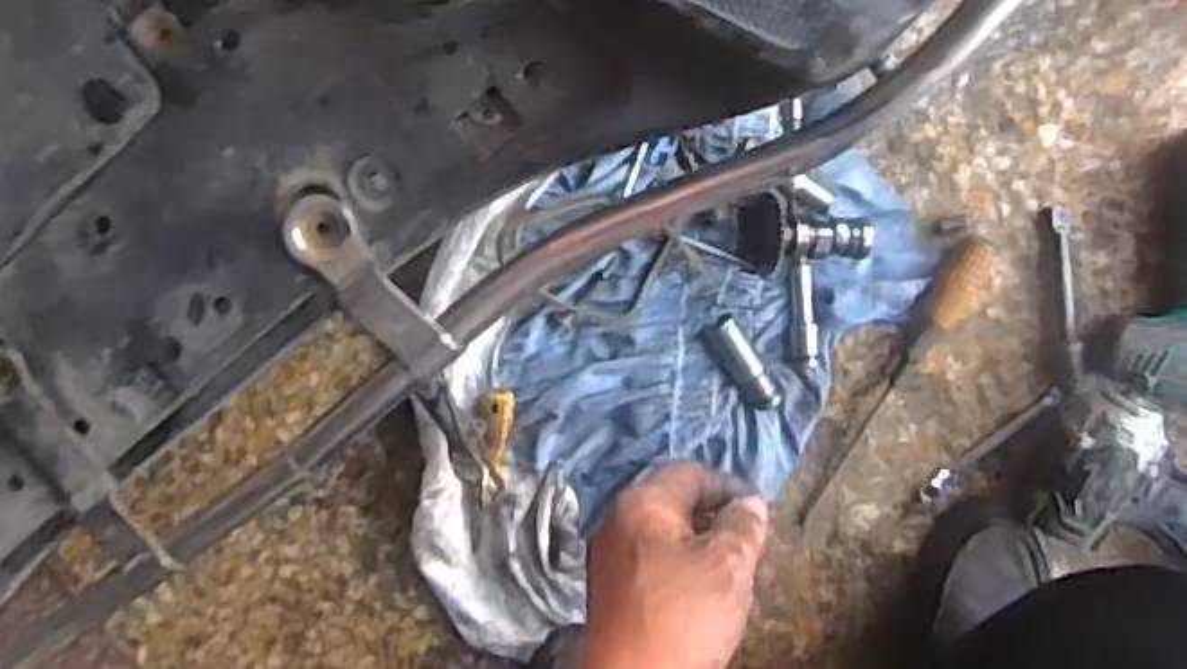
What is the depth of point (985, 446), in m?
0.864
